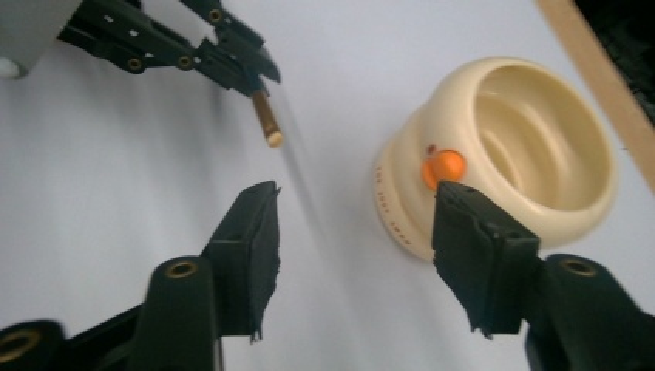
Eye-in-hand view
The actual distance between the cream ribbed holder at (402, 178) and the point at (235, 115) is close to 0.120 m.
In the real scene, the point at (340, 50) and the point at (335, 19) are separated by 0.031 m, point to point.
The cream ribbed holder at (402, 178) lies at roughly 0.188 m from the camera.
